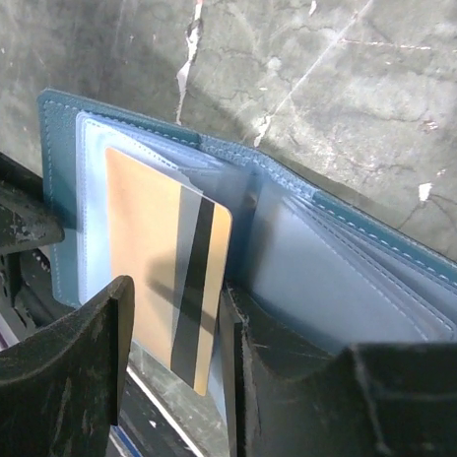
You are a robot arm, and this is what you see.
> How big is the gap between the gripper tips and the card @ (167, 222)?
roughly 26 millimetres
